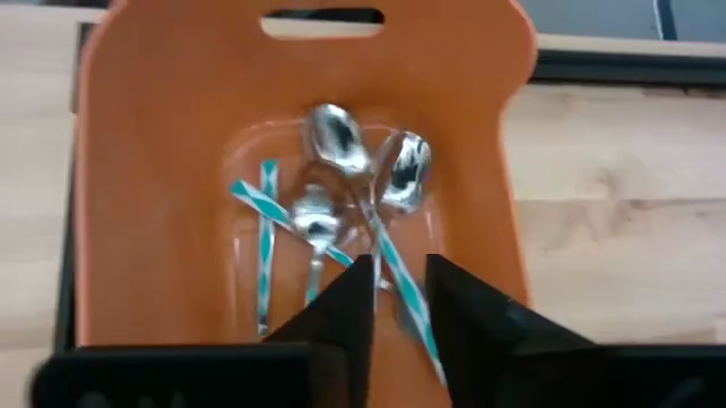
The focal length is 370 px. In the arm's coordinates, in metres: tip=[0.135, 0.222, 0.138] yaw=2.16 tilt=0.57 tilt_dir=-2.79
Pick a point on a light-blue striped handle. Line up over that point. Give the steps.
Light-blue striped handle: pixel (243, 190)
Going straight down, the gripper lands at: (349, 278)
Offset right in the picture ~ -0.071 m
Offset up in the picture ~ 0.054 m
Picture right, in the arm's axes = (cos(yaw), sin(yaw)) = (cos(2.16), sin(2.16)) = (-0.556, 0.831)
Picture up, in the arm's axes = (-sin(yaw), cos(yaw)) = (-0.831, -0.556)
Move = offset right * picture right + offset up * picture up = -0.071 * (-0.556, 0.831) + 0.054 * (-0.831, -0.556) = (-0.005, -0.089) m
New position = tip + move = (0.135, 0.222) + (-0.005, -0.089) = (0.130, 0.133) m
Length of the move = sqrt((-0.005)**2 + (-0.089)**2) = 0.089 m
Lined up to begin with (within 0.02 m)? 0.089 >= 0.02, so no
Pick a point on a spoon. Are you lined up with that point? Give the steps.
Spoon: pixel (315, 217)
Going straight down, the gripper lands at: (349, 278)
Offset right in the picture ~ -0.025 m
Offset up in the picture ~ 0.038 m
Picture right, in the arm's axes = (cos(yaw), sin(yaw)) = (cos(2.16), sin(2.16)) = (-0.556, 0.831)
Picture up, in the arm's axes = (-sin(yaw), cos(yaw)) = (-0.831, -0.556)
Move = offset right * picture right + offset up * picture up = -0.025 * (-0.556, 0.831) + 0.038 * (-0.831, -0.556) = (-0.018, -0.042) m
New position = tip + move = (0.135, 0.222) + (-0.018, -0.042) = (0.117, 0.180) m
Length of the move = sqrt((-0.018)**2 + (-0.042)**2) = 0.046 m
Lined up (within 0.02 m)? 0.046 >= 0.02, so no
